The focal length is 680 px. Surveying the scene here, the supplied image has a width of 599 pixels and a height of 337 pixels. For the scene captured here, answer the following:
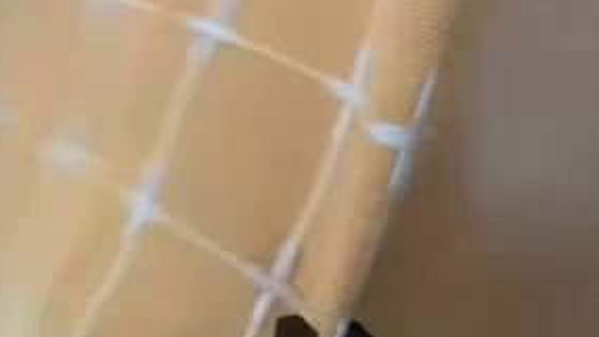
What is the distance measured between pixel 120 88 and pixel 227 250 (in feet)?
0.15

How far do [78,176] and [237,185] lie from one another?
0.04 metres

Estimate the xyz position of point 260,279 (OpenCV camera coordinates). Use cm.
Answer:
(-0.9, 2.4, 14.7)

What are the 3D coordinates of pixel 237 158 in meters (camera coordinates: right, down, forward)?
(-0.014, -0.002, 0.151)

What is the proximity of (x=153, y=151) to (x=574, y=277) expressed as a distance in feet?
0.31

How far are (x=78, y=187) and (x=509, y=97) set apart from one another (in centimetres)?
9.9

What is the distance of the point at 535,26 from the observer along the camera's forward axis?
0.475 feet

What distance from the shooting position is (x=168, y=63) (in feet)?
0.51

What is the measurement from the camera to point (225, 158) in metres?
0.15

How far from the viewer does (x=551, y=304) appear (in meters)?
0.14

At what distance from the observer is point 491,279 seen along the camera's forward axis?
0.15m

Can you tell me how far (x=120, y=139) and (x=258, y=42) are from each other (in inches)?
1.53

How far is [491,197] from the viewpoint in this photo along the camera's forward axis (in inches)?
5.77

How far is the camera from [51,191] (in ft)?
0.53

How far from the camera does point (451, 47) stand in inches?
5.80

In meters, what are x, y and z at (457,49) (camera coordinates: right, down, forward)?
(0.033, -0.025, 0.147)

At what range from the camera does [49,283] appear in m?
0.16

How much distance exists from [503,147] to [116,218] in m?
0.09
